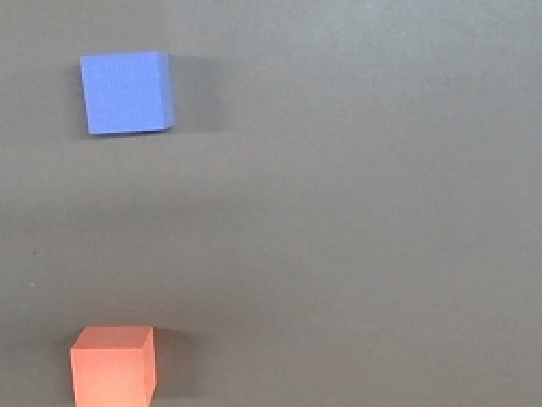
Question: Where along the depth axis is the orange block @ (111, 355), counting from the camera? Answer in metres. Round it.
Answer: 0.62 metres

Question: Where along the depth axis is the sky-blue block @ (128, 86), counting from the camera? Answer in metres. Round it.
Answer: 0.57 metres

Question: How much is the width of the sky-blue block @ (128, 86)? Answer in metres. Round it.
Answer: 0.07 metres

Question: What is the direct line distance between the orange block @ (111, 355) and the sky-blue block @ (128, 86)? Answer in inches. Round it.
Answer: 9 inches

